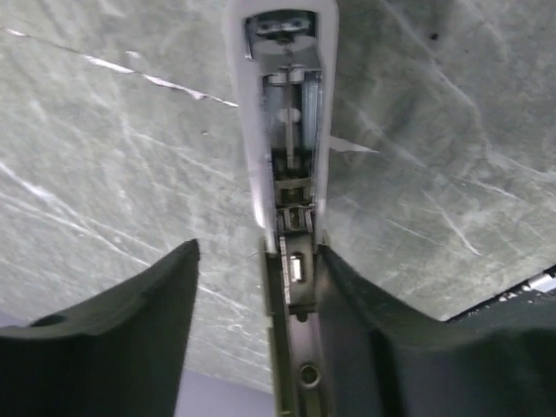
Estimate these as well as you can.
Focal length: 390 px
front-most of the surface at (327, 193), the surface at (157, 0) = surface at (157, 0)
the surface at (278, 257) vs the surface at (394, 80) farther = surface at (278, 257)
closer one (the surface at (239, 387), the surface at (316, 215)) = surface at (316, 215)
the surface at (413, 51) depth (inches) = 4
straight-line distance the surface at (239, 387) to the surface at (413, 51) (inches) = 23
